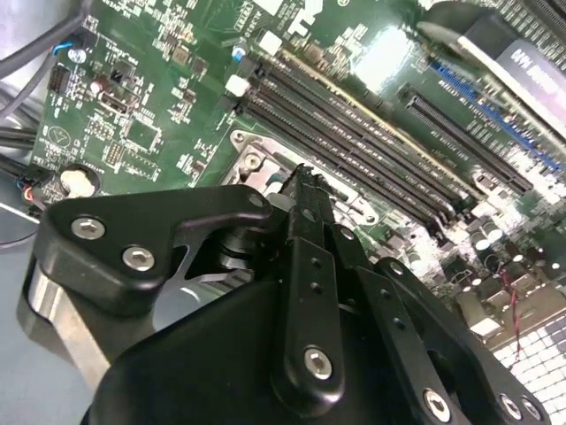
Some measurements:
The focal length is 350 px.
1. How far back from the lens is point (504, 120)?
The depth is 0.177 m.
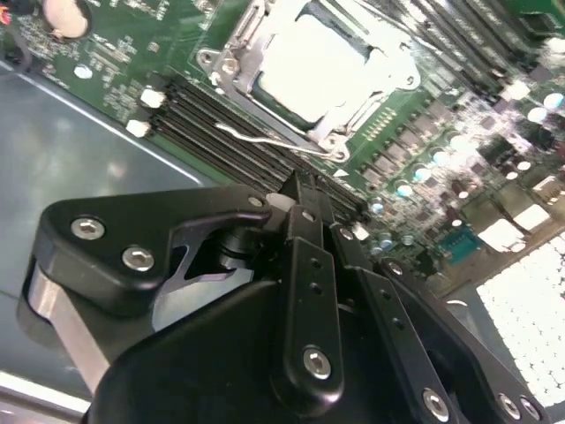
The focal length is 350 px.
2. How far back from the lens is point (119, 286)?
The depth is 0.064 m.
